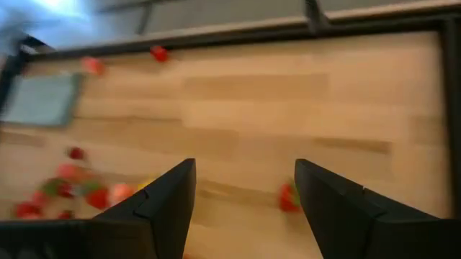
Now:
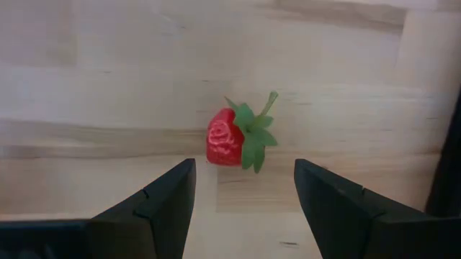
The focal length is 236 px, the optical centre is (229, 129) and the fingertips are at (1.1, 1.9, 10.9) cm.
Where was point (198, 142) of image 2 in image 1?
[275, 200]
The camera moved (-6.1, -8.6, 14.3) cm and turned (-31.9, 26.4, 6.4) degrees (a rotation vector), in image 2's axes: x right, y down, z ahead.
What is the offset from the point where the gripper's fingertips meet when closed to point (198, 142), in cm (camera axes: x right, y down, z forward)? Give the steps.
Match in image 1: (275, 200)
Lens distortion: small
Corrected for the turn = (275, 200) rotated by (31.9, -26.4, -6.4) degrees = (161, 64)
Parallax in y = 64 − 142 = -78 px
Pixels from centre = 64 − 129 = -65 px
Depth = (focal length × move down − pixels from centre × move ahead) / parallax = (236 × (-8.6) − (-65) × 14.3) / (-78) = (-2029.6 − (-929.5)) / (-78) = -1100.1 / (-78) = 14.1 cm
Right of the camera = (x − centre x) × depth / focal length = (198 − 229) × 14.1 / 236 = -1.9 cm
Down from the camera = (y − centre y) × depth / focal length = (142 − 129) × 14.1 / 236 = 0.8 cm
Offset = (right, down, depth) − fingertips = (-1.9, 0.8, 14.1) − (1.1, 1.9, 10.9) = (-3.0, -1.1, 3.2) cm
Between the fingers? no
